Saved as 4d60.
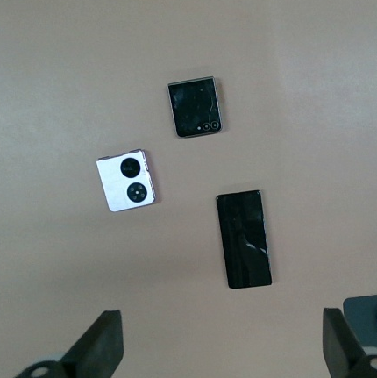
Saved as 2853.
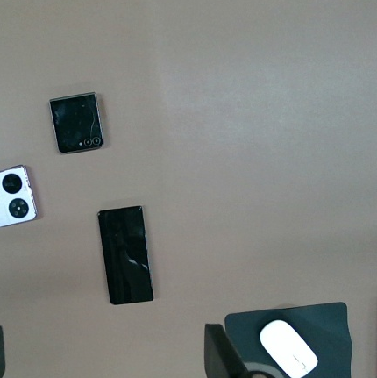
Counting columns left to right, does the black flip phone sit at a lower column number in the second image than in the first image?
yes
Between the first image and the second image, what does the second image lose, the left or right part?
left
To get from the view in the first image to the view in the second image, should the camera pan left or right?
right
